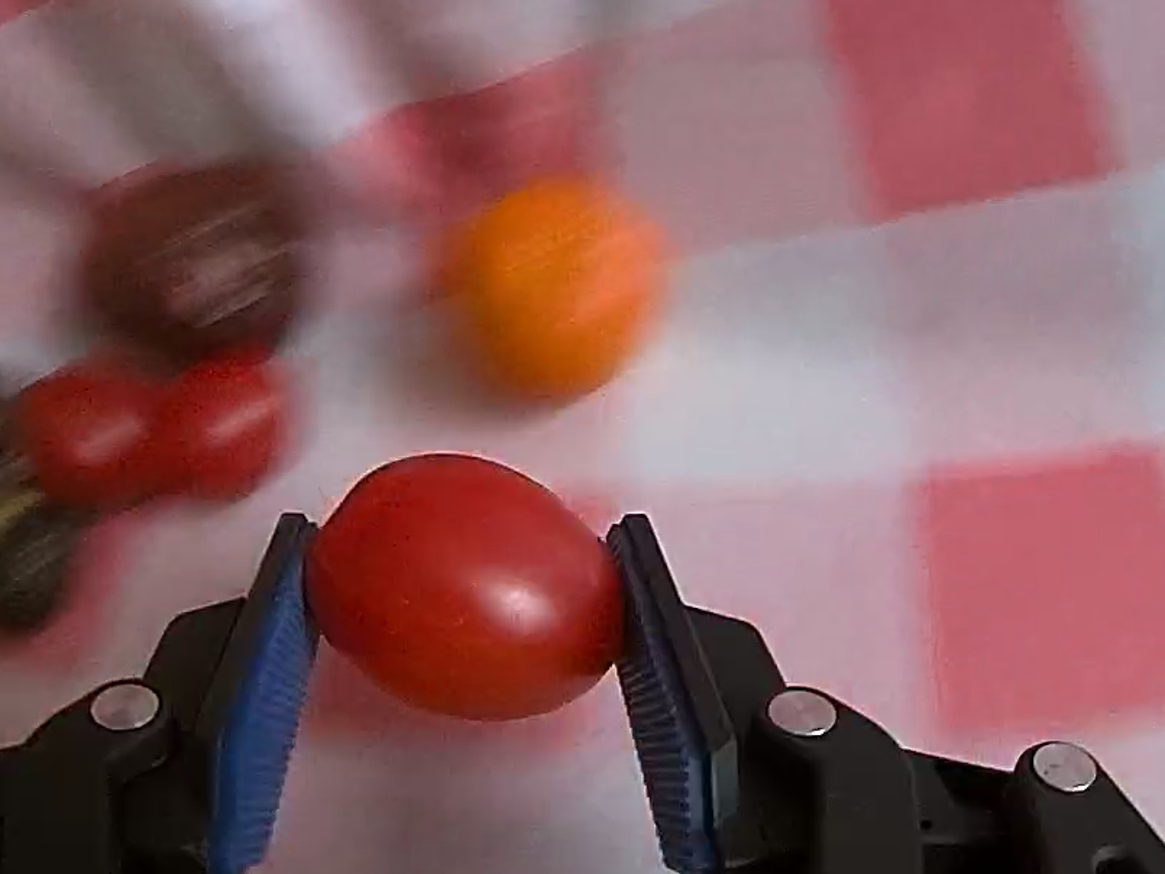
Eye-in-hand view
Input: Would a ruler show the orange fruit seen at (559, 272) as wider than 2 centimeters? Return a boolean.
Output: true
